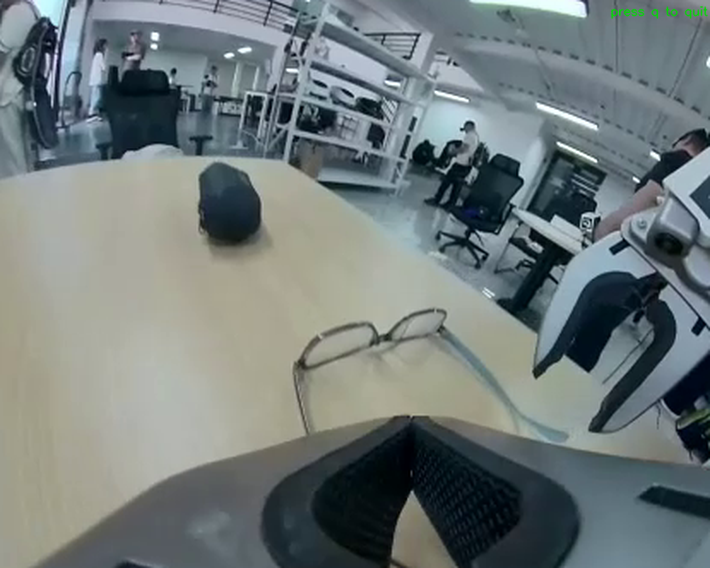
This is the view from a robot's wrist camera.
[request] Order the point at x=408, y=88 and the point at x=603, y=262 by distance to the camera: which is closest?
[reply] Pretty sure it's the point at x=603, y=262.
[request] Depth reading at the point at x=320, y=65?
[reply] Roughly 229.0 centimetres.
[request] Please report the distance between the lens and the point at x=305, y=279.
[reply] That's 26.1 centimetres.
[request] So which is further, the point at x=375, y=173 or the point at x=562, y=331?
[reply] The point at x=375, y=173, I'd say.
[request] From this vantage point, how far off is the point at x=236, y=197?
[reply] It's about 25.5 centimetres away.
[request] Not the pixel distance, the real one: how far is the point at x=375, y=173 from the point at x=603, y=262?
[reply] Straight line: 447.7 centimetres.
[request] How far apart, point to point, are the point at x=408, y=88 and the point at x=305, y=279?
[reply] It's about 442.5 centimetres.
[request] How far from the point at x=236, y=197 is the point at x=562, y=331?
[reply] Around 30.7 centimetres.
